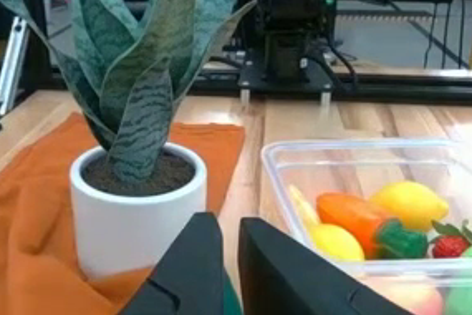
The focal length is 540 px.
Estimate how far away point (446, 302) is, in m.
0.29
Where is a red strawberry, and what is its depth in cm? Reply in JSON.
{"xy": [452, 242], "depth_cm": 35.3}
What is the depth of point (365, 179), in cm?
45.2
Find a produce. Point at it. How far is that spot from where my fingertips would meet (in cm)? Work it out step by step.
Where the fingertips would meet: at (218, 240), depth ≈ 10.9 cm
Produce: at (408, 199), depth ≈ 39.9 cm
Ahead = object depth - fingertip depth = 39.9 - 10.9 = 29.0 cm
Right of the fingertips ≈ 16.8 cm
Down from the fingertips ≈ 2.0 cm
Distance = √(ahead² + right² + down²) = √(29.0² + 16.8² + 2.0²) = 33.6 cm
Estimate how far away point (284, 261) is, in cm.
8.5
